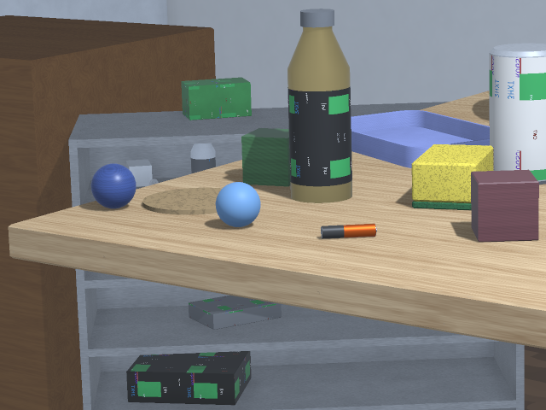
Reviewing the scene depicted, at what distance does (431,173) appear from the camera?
155.1 centimetres

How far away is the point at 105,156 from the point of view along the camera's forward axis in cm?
359.1

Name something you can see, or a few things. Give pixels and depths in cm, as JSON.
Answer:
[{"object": "coaster", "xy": [183, 201], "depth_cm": 160.0}, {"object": "can", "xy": [519, 108], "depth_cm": 162.4}]

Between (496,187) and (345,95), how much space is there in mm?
212

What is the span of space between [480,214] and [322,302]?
0.159 m

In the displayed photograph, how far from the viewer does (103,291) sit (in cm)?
365.0

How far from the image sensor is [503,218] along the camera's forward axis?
4.693 ft

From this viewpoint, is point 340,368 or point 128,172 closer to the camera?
point 128,172

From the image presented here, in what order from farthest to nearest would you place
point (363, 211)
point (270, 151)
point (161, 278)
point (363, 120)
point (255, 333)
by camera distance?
point (255, 333)
point (363, 120)
point (270, 151)
point (363, 211)
point (161, 278)

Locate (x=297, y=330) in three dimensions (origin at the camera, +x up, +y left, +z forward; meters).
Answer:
(-0.240, -0.047, 3.468)

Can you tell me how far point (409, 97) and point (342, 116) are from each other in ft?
10.146

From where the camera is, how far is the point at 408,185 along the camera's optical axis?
65.19 inches

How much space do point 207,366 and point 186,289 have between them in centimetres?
21.8

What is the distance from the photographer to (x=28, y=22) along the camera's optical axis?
4.190 meters

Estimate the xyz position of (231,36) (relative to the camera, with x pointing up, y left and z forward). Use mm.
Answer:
(472, 116, 5059)

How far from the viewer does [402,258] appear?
1.392 m

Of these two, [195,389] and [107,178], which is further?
[195,389]

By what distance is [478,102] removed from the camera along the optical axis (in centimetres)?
210.4
